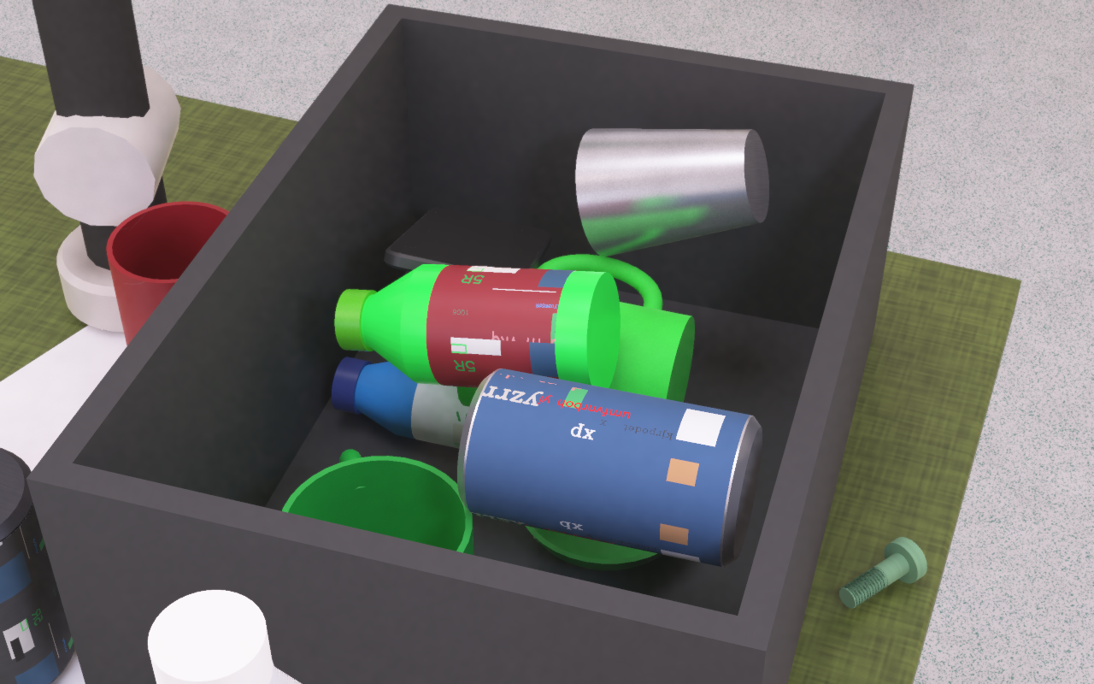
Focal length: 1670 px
additional distance point x=1035, y=382 beyond the cup @ x=667, y=185 - 1.056 metres
additional distance point x=538, y=157 beyond the bolt @ x=886, y=572 - 0.145 metres
additional distance point x=208, y=37 beyond point x=665, y=281 - 1.487 metres
additional distance the phone @ x=467, y=242 beyond the bottle @ x=487, y=324 - 0.122 metres
